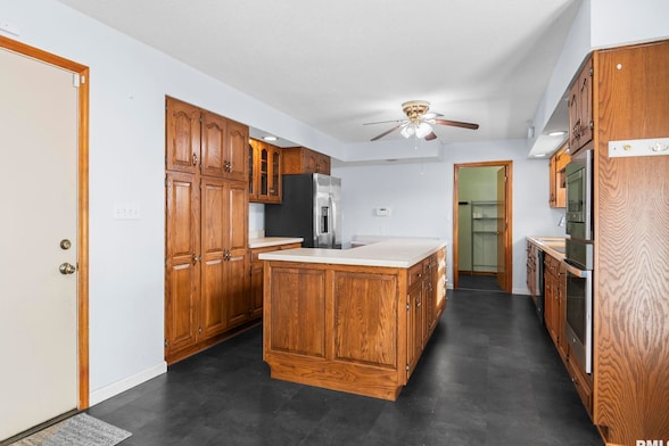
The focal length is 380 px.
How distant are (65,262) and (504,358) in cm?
338

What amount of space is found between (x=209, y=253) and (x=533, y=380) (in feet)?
9.30

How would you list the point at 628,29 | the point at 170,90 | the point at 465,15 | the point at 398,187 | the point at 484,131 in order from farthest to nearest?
the point at 398,187
the point at 484,131
the point at 170,90
the point at 465,15
the point at 628,29

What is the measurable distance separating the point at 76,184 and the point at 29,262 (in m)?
0.53

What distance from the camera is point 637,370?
203 centimetres

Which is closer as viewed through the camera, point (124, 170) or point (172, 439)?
point (172, 439)

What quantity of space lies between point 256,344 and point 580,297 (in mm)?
2692

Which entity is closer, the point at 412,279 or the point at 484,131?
the point at 412,279

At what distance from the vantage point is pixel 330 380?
9.01 ft

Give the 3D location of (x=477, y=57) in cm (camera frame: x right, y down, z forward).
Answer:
(112, -130, 302)

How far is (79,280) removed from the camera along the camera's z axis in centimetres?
239

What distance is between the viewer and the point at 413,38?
2.71 meters

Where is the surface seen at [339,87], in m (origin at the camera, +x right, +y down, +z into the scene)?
(0.05, -1.32, 3.70)

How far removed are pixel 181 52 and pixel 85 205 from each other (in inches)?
54.4

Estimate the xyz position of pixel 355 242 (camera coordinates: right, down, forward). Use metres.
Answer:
(0.36, 0.34, 6.66)

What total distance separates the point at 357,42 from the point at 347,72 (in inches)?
21.6

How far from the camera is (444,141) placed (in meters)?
6.13

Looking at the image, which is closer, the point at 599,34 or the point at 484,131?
the point at 599,34

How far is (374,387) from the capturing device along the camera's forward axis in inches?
103

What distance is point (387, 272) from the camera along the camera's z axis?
2574 mm

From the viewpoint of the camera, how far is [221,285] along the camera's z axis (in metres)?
3.67

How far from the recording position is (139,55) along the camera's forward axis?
278 centimetres

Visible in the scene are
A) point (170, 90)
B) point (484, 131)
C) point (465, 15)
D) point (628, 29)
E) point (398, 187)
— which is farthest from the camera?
point (398, 187)
